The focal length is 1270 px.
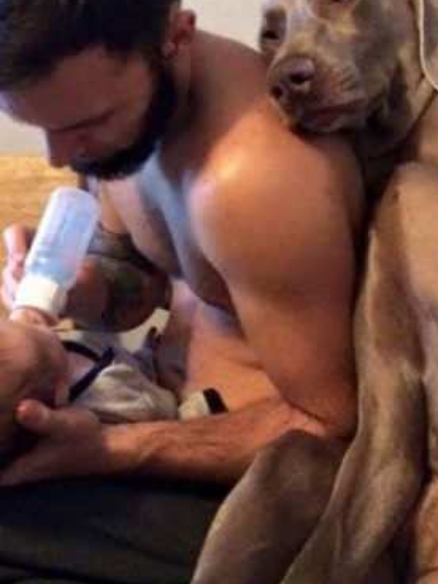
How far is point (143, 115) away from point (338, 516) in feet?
1.70

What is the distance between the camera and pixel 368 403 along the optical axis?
1.49m

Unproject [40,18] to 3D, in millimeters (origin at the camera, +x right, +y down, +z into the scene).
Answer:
(-195, -298, 1368)

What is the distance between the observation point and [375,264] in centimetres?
149

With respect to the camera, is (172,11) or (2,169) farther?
(2,169)

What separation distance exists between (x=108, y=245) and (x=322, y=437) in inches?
22.1

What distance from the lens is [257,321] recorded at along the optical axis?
149 cm

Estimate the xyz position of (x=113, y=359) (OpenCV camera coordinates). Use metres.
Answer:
(-0.14, 0.09, 1.71)

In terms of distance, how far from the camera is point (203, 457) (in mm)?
1565

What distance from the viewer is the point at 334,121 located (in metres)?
1.46

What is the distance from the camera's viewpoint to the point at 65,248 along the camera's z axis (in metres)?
1.69

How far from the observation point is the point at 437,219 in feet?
4.73

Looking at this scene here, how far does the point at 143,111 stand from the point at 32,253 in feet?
0.99

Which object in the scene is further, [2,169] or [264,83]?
[2,169]

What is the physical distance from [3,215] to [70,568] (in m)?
1.14

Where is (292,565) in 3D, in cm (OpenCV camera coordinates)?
(8, 29, 138)

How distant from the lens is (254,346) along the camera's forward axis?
153 centimetres

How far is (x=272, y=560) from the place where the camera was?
140cm

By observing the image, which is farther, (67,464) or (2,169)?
(2,169)

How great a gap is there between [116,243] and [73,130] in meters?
0.46

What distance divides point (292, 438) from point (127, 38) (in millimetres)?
501
